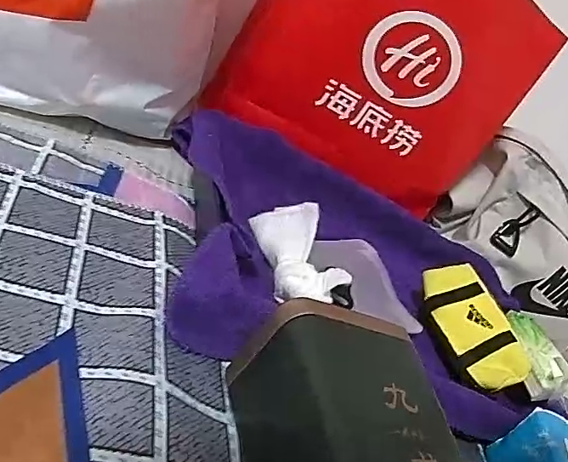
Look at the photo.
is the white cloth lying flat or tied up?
tied in a knot

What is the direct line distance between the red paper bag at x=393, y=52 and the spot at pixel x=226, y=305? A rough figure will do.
I'd say 28 cm.

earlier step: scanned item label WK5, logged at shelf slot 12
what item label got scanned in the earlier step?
the scanned item label was WK5.

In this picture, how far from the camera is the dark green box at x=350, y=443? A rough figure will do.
The dark green box at x=350, y=443 sits about 17 cm away.

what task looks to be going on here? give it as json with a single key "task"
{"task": "handling or sorting household items on a bed-like surface"}

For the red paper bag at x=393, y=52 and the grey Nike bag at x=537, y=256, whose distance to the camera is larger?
My answer is the grey Nike bag.

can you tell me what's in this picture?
a dark green box, a knotted white cloth, a yellow pouch and a purple cloth sit on a patterned surface, with a red paper bag and other bags behind them.

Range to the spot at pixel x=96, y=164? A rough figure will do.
Roughly 31 cm from the viewpoint.

